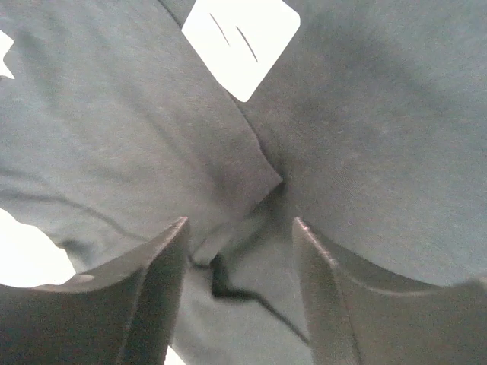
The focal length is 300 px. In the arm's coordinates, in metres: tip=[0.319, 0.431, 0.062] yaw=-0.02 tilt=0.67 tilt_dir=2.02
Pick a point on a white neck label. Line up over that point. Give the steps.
White neck label: at (239, 37)
Where the gripper would land: (261, 202)
Gap right in the picture ≈ -0.012 m
Gap up in the picture ≈ 0.091 m
Picture right, in the arm's axes = (cos(yaw), sin(yaw)) = (cos(-0.02), sin(-0.02)) = (1.000, -0.020)
Picture up, in the arm's axes = (-sin(yaw), cos(yaw)) = (0.020, 1.000)
Move = gap right × picture right + gap up × picture up = -0.012 × (1.000, -0.020) + 0.091 × (0.020, 1.000) = (-0.010, 0.091) m
New position = tip + move = (0.319, 0.431) + (-0.010, 0.091) = (0.309, 0.522) m
Length of the move = √((-0.010)² + 0.091²) = 0.092 m
Lined up before the move (within 0.02 m)? 0.092 ≥ 0.02, so no
